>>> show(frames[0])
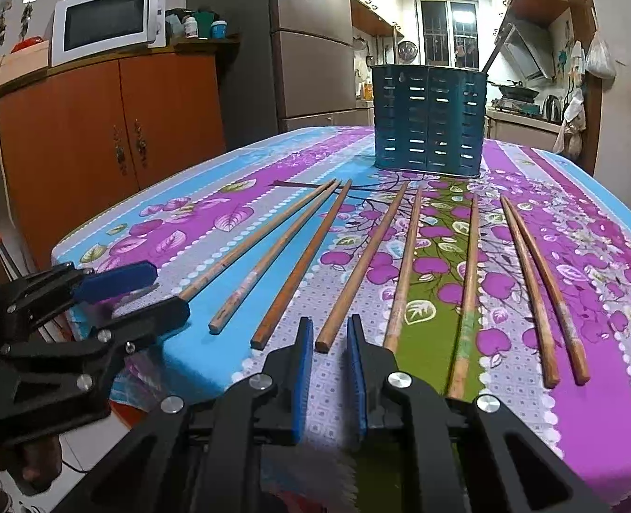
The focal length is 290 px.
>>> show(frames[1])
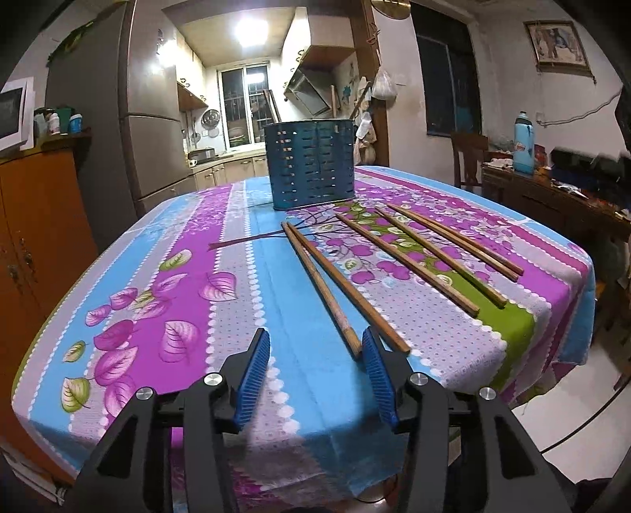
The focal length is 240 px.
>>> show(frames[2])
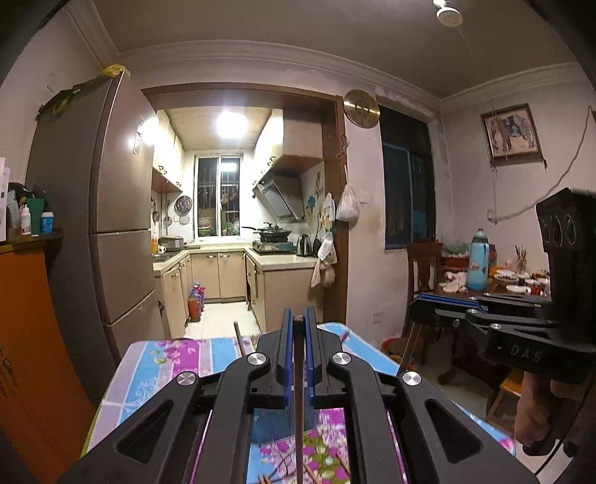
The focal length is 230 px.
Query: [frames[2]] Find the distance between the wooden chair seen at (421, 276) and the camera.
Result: 1870 millimetres
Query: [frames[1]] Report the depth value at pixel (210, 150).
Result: 2632 millimetres
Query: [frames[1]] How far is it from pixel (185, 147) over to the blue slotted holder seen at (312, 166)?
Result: 3274 millimetres
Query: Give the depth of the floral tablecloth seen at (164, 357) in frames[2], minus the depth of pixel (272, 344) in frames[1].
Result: 403 millimetres
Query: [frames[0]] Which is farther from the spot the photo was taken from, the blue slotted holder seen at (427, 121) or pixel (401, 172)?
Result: pixel (401, 172)
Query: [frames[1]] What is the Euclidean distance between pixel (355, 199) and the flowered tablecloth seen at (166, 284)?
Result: 320 millimetres
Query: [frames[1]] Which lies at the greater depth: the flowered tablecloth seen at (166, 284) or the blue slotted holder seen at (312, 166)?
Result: the blue slotted holder
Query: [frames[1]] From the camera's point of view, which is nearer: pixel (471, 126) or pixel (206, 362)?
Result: pixel (206, 362)
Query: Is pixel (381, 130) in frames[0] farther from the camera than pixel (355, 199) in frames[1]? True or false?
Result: false
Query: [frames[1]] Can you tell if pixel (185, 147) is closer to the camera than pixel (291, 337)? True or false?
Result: false
